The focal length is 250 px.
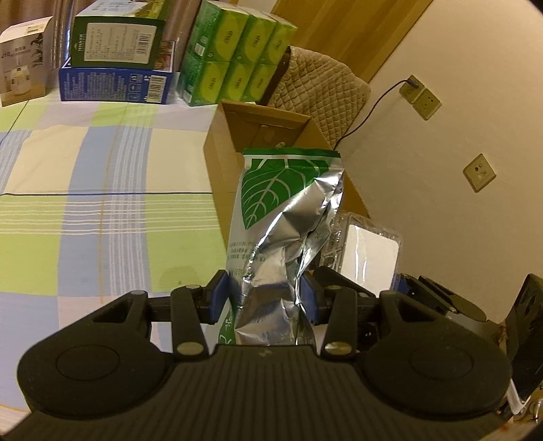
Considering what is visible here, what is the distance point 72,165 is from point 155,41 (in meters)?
0.294

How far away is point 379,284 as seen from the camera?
19.4 centimetres

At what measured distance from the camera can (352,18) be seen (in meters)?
0.595

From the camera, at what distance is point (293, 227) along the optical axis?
132 mm

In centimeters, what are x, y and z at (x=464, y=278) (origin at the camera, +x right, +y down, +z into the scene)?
(61.7, 19.6, 58.6)

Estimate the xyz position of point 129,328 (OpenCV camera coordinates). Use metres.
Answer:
(-0.041, 0.034, 0.063)

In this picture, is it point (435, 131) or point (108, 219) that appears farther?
point (435, 131)

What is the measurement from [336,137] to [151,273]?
2.939 ft

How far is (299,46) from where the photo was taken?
670 millimetres

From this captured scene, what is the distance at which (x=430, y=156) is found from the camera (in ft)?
2.262

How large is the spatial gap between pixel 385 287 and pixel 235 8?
0.591 metres

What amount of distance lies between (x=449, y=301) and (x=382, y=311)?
152 mm

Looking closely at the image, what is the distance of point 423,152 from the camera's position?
0.709 meters

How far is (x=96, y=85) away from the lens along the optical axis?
1.378ft

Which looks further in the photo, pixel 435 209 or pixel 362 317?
pixel 435 209

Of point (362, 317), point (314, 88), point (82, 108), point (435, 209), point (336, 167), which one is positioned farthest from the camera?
point (314, 88)

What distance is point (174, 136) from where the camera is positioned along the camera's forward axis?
1.642 feet

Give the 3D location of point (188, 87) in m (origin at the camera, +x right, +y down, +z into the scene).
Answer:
(-0.188, -0.313, 0.546)

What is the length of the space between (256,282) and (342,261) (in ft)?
0.334

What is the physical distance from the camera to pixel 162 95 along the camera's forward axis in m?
0.514

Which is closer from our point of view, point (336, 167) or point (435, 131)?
point (336, 167)

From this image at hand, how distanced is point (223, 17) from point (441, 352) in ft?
1.924

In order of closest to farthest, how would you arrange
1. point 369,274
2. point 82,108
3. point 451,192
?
point 369,274, point 82,108, point 451,192
